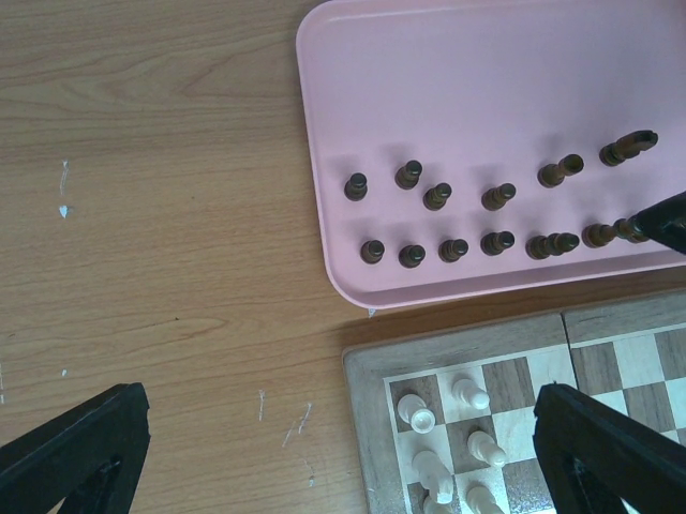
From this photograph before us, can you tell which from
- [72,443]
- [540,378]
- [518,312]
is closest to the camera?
[72,443]

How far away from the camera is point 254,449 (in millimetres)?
268

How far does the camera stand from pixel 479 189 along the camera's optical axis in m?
0.297

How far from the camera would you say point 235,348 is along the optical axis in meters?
0.275

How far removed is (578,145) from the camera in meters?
0.305

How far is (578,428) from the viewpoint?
0.077 m

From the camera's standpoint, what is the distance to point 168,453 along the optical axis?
0.869 ft

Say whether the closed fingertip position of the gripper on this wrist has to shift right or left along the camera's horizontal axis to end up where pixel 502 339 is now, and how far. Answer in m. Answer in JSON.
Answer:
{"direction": "right", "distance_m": 0.102}

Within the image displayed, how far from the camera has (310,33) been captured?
300mm

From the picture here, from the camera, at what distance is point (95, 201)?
0.922 feet

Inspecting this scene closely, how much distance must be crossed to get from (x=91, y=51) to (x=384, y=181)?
22.6cm

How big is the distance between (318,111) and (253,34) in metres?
0.075

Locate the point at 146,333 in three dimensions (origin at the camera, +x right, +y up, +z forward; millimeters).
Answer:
(-126, -49, 273)

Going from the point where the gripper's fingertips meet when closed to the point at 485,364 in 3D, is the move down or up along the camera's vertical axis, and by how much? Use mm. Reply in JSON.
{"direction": "down", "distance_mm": 31}

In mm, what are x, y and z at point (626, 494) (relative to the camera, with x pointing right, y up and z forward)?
(45, -37, 65)

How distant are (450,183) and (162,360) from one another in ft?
0.751

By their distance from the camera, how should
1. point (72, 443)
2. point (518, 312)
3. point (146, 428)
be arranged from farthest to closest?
1. point (518, 312)
2. point (146, 428)
3. point (72, 443)

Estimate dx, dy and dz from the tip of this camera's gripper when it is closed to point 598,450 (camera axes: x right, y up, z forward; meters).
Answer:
(0.044, 0.001, -0.023)

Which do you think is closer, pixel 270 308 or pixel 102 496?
pixel 102 496

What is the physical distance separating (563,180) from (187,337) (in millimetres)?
279

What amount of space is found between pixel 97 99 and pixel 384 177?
0.681 feet

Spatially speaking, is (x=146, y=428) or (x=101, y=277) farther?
(x=101, y=277)

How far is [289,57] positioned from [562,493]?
11.87 inches

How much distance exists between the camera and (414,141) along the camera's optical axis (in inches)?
11.73

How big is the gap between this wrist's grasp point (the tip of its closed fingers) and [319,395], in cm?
18.8

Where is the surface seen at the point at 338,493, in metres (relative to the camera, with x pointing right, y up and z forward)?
(0.000, -0.151, 0.269)

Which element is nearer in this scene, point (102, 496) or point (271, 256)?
point (102, 496)
